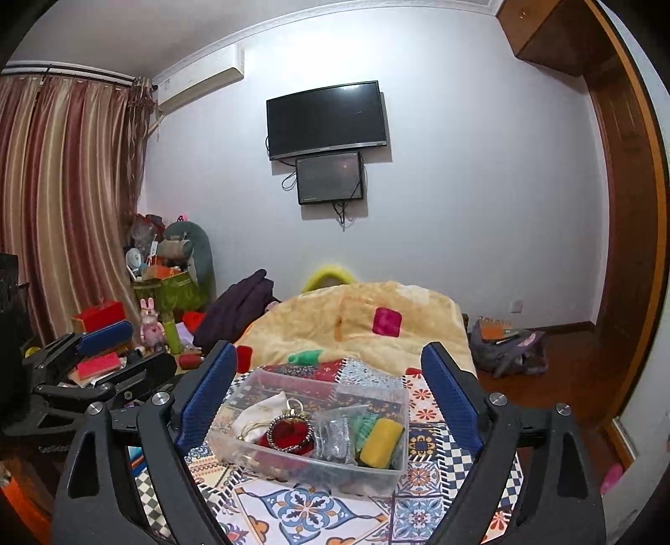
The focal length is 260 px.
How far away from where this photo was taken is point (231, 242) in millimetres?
1768

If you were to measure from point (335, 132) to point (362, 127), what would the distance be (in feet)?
0.539

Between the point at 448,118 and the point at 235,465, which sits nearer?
the point at 235,465

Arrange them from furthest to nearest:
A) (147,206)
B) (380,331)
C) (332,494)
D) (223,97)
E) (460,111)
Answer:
(147,206) > (223,97) > (460,111) > (380,331) > (332,494)

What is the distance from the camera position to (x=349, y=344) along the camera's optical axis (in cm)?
70.5

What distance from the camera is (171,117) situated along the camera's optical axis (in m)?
1.620

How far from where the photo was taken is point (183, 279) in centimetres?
160.7

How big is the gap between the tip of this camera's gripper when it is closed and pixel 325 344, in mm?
644

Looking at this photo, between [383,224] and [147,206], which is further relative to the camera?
[147,206]

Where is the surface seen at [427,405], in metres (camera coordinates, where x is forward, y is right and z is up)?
(0.471, 0.211, -0.269)

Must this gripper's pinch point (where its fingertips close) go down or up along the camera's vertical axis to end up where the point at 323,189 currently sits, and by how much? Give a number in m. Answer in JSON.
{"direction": "up", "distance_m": 0.553}

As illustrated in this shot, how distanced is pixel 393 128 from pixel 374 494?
1.627 metres

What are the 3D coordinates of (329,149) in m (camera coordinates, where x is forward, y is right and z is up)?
(1.378, 0.012, 0.749)

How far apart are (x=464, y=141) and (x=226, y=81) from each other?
172.8 centimetres

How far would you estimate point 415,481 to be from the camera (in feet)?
0.828

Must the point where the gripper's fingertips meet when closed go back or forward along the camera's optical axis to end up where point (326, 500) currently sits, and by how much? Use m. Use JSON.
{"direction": "forward", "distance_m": 0.106}

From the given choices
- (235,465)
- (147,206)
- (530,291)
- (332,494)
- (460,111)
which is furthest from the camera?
(147,206)

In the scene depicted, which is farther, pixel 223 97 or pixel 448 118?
pixel 223 97

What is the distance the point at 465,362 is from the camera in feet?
2.022

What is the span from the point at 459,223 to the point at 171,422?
1.609m

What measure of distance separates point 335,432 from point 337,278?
1368 mm

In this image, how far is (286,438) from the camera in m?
0.297

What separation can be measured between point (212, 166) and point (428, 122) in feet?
4.954

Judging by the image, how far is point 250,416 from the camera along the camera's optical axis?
326mm

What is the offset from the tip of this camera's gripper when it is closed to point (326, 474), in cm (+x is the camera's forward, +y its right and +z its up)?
(10.8, -0.3, -19.2)

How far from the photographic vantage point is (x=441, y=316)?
2.524 feet

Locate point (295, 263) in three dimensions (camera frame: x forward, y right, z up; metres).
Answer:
(1.701, -0.215, 0.092)
